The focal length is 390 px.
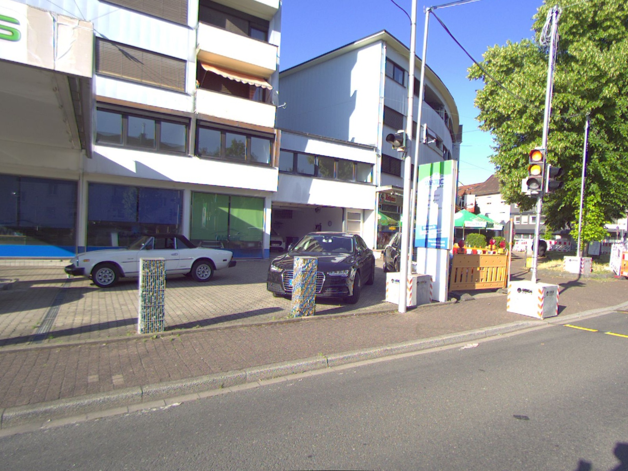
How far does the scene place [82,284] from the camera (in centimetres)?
966

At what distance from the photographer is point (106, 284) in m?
9.57

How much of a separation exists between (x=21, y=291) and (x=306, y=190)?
12.8 metres

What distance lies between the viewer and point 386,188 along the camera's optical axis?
71.6 ft

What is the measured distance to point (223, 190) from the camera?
1732 centimetres

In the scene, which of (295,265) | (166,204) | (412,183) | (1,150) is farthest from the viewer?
(166,204)

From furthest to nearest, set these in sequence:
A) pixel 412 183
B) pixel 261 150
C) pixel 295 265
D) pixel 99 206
pixel 261 150 → pixel 99 206 → pixel 412 183 → pixel 295 265

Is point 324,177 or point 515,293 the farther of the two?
point 324,177

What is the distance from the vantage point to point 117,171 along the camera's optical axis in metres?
14.8

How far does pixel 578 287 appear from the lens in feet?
37.2

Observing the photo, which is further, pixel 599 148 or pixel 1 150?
pixel 599 148

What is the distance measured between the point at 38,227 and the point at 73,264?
6.63 m

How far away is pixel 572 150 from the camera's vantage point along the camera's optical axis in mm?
15571

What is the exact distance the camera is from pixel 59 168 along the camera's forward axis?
1444 cm

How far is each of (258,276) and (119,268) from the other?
363 centimetres

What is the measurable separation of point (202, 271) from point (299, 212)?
607 inches

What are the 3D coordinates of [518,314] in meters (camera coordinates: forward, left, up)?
(7.33, -3.99, -1.47)

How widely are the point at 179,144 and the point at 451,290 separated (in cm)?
1310

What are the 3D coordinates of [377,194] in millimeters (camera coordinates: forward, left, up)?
(21661, -3586, 2205)

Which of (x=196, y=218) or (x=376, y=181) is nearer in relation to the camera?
(x=196, y=218)

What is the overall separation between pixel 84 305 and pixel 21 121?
21.9ft

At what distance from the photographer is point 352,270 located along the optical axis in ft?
26.6

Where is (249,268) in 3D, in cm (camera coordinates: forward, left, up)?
(1347, 223, -109)
